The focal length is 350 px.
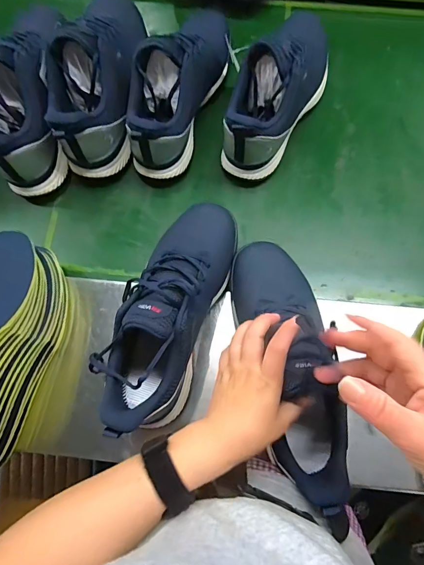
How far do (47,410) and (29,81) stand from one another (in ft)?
1.485

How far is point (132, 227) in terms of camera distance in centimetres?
56.8

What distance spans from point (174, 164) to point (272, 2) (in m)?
0.369

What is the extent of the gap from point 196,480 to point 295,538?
0.283 ft

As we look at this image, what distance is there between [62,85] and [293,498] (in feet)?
1.999

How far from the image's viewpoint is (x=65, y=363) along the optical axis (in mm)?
522

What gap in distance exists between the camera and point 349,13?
0.641 m

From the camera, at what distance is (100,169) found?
0.565m

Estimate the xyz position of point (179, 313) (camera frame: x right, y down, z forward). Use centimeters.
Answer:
(-3.3, 3.3, 36.7)

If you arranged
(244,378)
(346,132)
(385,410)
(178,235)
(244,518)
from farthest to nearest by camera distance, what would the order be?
(346,132)
(178,235)
(244,378)
(244,518)
(385,410)

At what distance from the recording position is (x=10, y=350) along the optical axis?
0.411 metres

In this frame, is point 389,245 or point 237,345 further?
point 389,245

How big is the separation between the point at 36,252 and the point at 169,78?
29.9cm

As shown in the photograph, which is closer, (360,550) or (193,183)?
(360,550)

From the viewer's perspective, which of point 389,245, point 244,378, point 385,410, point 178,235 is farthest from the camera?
point 389,245

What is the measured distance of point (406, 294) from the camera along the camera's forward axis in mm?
504

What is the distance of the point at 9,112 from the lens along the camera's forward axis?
21.81 inches

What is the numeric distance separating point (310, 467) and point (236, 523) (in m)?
0.169

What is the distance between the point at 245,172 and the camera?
0.550m

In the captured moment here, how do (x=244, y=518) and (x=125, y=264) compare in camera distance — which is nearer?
(x=244, y=518)

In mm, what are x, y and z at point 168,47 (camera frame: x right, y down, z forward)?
(-54, -296, 470)

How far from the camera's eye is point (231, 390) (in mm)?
320

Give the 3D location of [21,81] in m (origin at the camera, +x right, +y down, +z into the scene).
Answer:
(-0.253, -0.266, 0.504)
